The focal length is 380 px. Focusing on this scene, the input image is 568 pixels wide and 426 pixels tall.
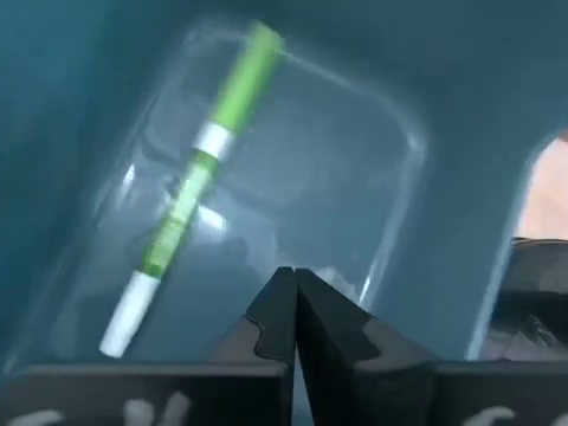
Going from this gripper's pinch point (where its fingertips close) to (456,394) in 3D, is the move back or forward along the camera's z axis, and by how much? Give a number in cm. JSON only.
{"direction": "back", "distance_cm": 7.2}

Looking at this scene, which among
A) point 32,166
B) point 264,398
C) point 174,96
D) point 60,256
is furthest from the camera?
point 174,96

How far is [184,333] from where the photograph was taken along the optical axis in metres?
0.13

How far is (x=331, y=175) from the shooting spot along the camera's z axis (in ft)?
0.50

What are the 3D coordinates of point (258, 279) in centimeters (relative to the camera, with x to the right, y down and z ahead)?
(-1.0, 2.5, 14.2)

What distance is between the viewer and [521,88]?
0.12m

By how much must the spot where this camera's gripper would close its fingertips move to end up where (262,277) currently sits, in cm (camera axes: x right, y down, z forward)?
(-1.1, 0.5, 3.3)

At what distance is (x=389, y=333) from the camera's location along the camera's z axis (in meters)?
0.07

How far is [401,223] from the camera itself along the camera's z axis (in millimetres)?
153

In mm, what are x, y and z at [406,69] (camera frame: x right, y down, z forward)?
(45, -53, 145)

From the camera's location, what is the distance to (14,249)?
0.333 feet

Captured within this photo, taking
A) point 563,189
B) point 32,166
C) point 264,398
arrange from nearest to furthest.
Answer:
1. point 264,398
2. point 32,166
3. point 563,189

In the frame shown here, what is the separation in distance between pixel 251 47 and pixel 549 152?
5.59 inches

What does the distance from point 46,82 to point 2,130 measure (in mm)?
16

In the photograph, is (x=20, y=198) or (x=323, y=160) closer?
(x=20, y=198)

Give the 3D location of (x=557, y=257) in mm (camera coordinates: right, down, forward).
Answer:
(97, 16, 142)

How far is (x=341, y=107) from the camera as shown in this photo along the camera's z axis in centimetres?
15.8

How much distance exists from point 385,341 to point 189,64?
126 millimetres

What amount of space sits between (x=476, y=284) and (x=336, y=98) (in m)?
0.09

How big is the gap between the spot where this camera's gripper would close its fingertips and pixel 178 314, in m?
0.05

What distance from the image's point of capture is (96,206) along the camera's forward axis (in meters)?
0.13

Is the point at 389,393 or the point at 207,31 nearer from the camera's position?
the point at 389,393

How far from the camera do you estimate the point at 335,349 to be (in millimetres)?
66

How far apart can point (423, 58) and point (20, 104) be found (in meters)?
0.12

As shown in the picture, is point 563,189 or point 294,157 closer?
point 294,157

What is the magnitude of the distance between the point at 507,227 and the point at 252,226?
81 mm

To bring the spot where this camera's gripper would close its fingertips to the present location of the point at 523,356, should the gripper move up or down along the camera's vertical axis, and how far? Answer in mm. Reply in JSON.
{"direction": "down", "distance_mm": 29}
